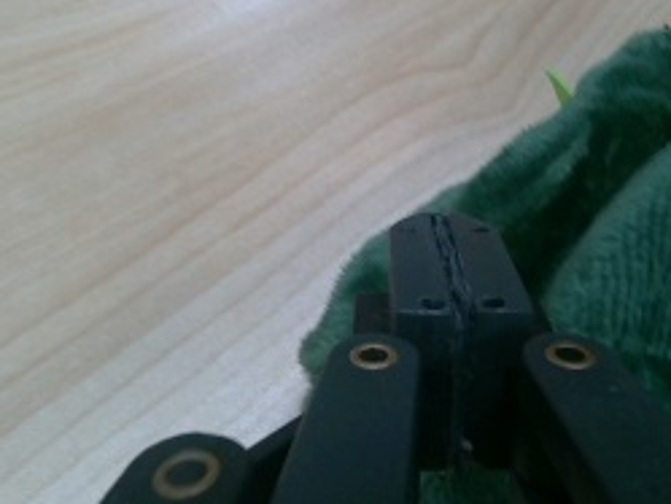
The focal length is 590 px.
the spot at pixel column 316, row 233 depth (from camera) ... 184 mm
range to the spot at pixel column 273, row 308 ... 173 mm
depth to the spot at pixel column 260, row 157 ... 195 mm
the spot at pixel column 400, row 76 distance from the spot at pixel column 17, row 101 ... 131 mm
